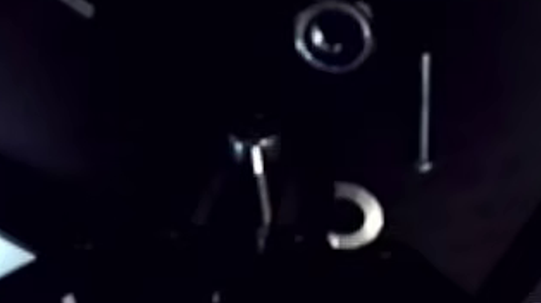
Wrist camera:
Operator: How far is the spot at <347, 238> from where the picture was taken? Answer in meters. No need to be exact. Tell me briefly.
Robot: Looks like 0.19 meters.
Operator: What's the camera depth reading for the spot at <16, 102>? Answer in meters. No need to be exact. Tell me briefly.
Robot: About 0.19 meters.
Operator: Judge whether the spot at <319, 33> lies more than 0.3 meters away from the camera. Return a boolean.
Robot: False
